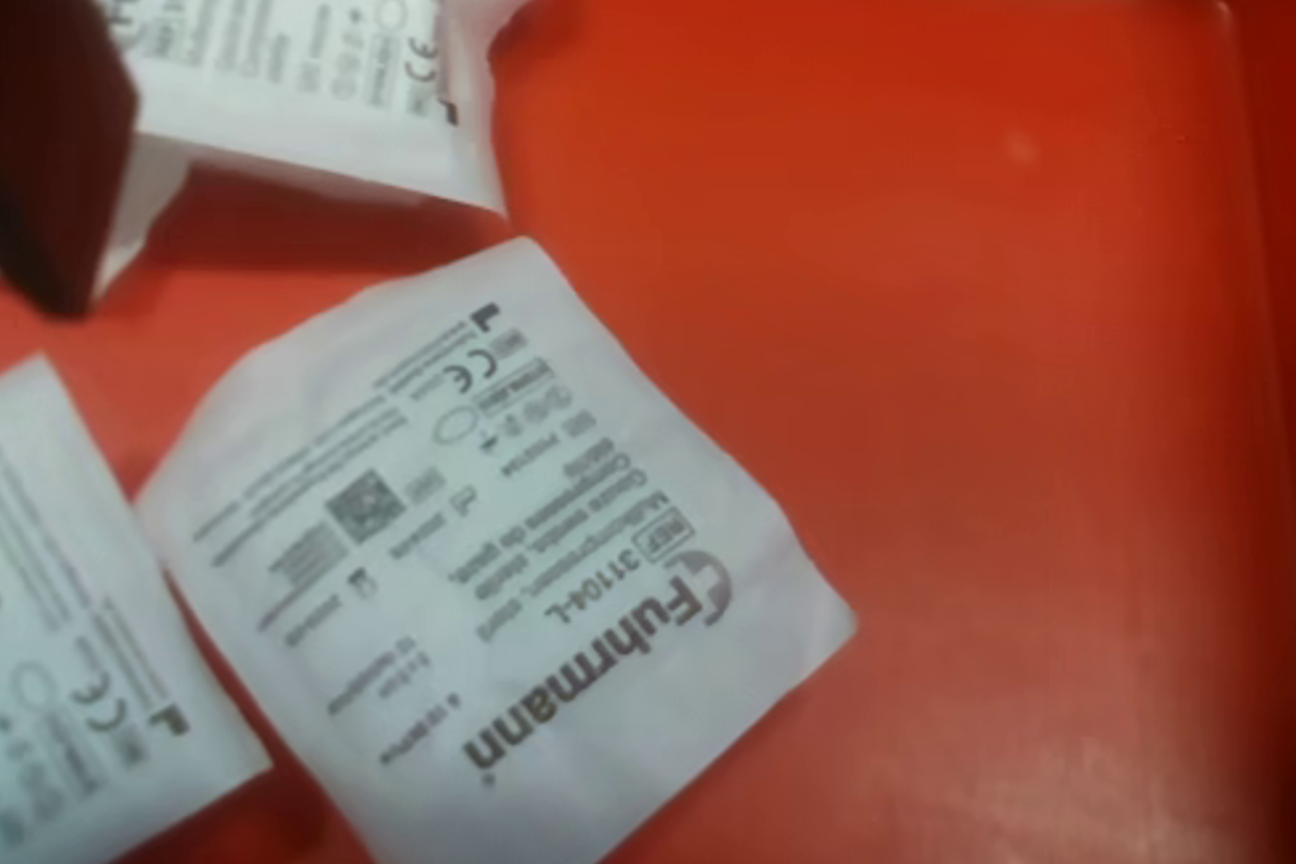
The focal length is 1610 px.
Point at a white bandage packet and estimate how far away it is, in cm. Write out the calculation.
Position in the image: (499, 592)
Edge pixels: (263, 347), (665, 799)
Size in pixels = √((665 − 263)² + (799 − 347)²) = 605 px
Real size ≈ 8.7 cm
Distance from the camera = focal length × real size / size in pixels = 1610 × 8.7 / 605 = 23.2 cm
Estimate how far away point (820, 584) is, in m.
0.22
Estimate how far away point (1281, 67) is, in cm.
27.9
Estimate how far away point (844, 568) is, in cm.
25.2
